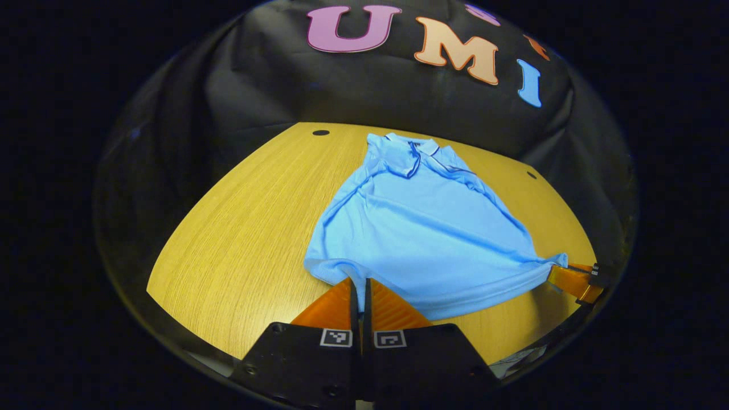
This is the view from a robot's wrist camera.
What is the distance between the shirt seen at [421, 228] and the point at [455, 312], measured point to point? about 137 mm
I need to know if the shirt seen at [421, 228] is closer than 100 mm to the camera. no
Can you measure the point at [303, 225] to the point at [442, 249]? about 191 mm
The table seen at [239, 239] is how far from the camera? about 208 mm
